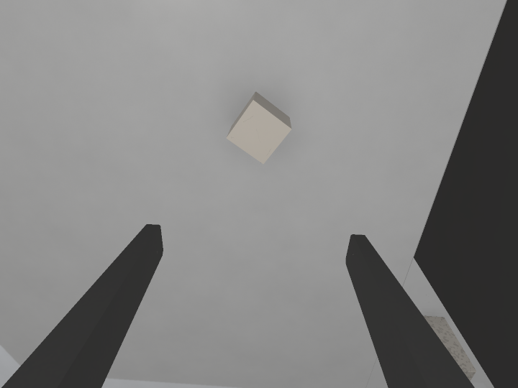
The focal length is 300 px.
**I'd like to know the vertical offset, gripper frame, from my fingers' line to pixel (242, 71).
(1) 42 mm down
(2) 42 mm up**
2

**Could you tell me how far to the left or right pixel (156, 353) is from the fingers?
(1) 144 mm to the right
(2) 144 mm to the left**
2

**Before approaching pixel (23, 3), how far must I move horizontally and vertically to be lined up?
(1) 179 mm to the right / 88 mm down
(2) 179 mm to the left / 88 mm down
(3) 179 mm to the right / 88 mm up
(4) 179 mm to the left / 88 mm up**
4

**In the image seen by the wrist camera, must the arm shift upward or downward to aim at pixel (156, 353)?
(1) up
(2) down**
2

